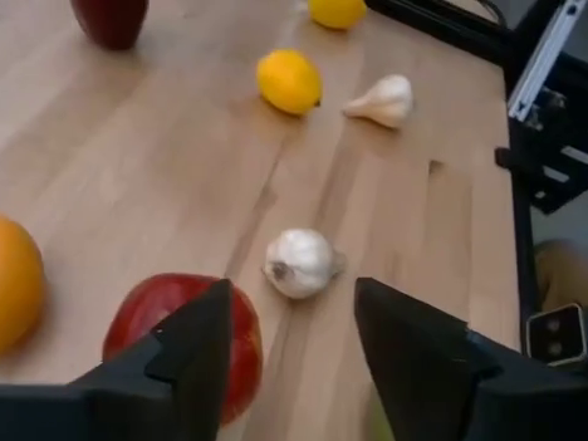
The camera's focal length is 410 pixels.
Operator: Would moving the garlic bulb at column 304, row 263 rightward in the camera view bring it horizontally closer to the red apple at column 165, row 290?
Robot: No.
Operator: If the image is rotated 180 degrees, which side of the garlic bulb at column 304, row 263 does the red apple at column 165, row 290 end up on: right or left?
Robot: Right.
